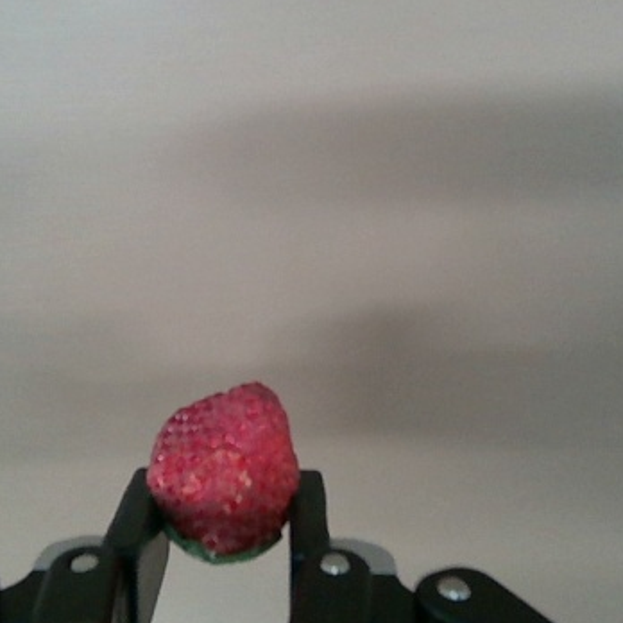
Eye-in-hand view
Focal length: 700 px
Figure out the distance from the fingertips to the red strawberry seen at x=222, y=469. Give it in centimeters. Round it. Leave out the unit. 3
